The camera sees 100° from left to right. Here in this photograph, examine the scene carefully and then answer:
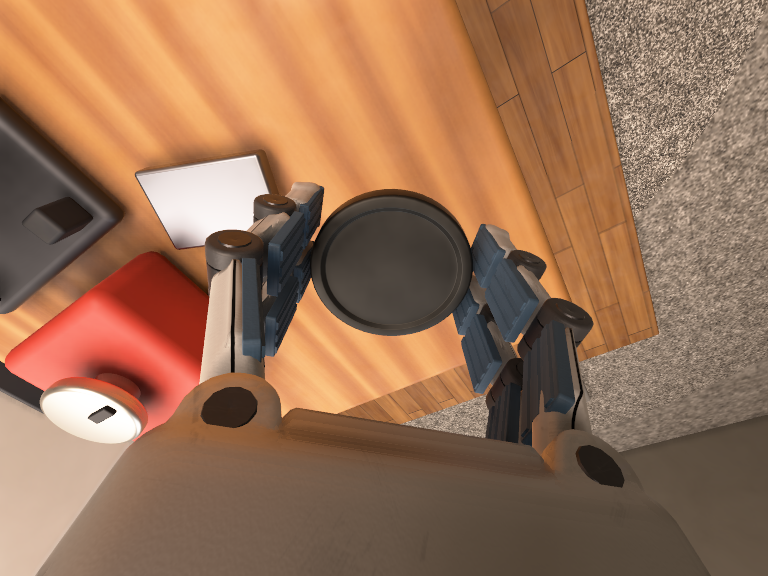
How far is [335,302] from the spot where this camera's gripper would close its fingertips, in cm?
3.4

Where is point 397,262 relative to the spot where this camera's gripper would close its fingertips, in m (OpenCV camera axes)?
(0.002, -0.002, -0.002)

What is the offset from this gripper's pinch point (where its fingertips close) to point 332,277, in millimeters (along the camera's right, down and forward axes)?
(-28, 5, 3)

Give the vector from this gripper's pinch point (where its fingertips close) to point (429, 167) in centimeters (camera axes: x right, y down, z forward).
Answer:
(2.8, -7.4, 7.8)

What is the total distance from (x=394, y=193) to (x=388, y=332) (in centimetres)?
7.1

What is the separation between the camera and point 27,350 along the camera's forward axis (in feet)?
0.77

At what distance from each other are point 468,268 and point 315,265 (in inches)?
2.70

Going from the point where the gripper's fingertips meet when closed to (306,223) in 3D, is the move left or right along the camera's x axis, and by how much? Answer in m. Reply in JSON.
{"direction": "left", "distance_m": 0.034}

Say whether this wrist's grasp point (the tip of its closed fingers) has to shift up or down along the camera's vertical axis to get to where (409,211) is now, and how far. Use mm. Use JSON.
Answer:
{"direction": "up", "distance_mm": 21}

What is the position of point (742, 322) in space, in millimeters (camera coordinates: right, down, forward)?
(1496, 144, 1354)

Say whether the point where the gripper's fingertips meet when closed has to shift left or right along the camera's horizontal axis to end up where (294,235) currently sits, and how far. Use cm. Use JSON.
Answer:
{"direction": "left", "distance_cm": 3.3}

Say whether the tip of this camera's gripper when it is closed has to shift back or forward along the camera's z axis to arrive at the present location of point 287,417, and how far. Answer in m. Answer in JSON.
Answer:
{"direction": "back", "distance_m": 0.095}

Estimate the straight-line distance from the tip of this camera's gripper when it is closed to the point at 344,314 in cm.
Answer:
3.5

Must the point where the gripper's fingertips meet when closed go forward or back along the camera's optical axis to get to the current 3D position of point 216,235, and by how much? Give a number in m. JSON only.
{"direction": "back", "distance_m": 0.059}

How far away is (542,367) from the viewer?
0.09m

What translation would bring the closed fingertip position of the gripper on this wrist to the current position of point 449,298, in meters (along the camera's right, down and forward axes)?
(0.028, 0.015, 0.007)

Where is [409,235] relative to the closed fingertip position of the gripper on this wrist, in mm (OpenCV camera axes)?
(7, -13, -10)

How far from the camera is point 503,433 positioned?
0.311 ft

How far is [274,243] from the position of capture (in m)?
0.10

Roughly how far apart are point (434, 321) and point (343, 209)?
71 millimetres
